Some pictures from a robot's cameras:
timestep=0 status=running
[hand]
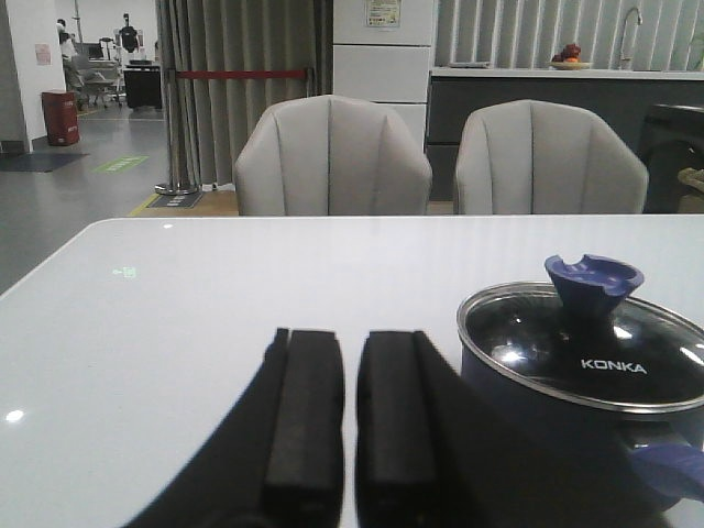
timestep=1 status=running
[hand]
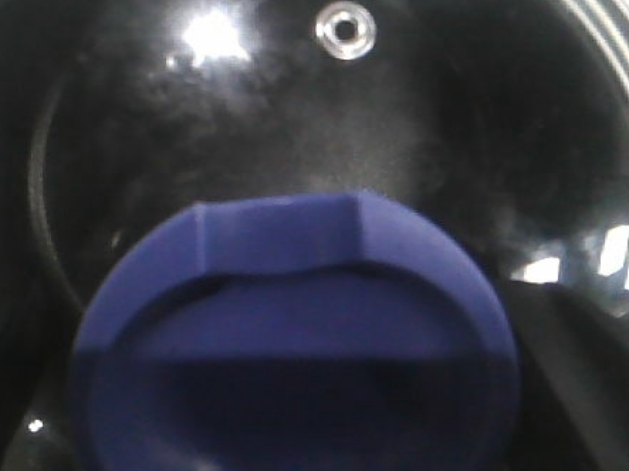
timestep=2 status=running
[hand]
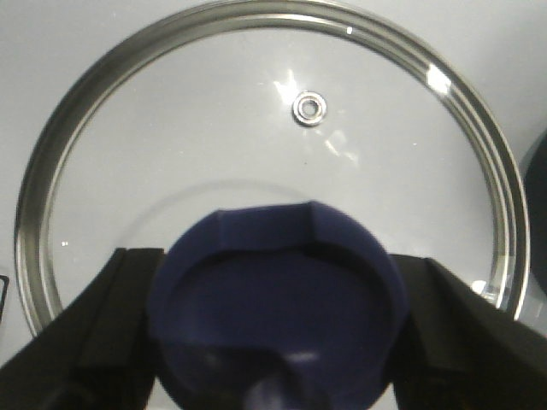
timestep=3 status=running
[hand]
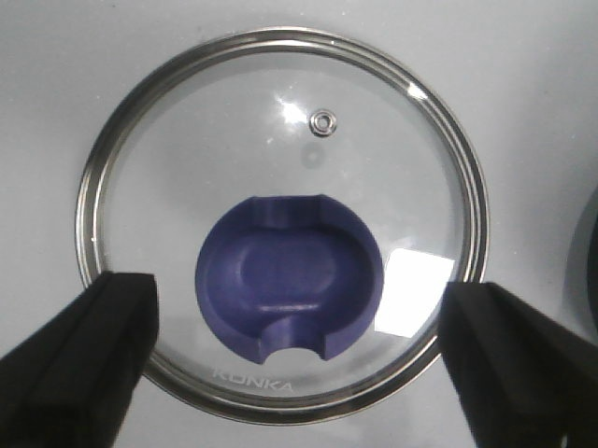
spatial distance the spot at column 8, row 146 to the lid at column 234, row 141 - 0.093 meters.
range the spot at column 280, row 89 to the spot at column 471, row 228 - 0.104 meters.
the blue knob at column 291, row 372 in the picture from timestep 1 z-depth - 0.086 meters.
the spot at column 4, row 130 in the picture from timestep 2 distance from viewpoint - 0.246 meters.
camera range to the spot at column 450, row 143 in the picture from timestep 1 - 0.220 meters.
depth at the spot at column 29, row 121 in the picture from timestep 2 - 0.248 meters.
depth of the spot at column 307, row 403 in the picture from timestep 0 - 0.087 meters.
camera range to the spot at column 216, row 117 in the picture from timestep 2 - 0.258 meters.
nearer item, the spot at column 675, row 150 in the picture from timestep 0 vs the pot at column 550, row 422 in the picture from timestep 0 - The pot at column 550, row 422 in the picture from timestep 0.
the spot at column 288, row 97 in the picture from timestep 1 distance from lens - 0.224 meters.
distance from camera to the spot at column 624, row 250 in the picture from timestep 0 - 0.803 meters.
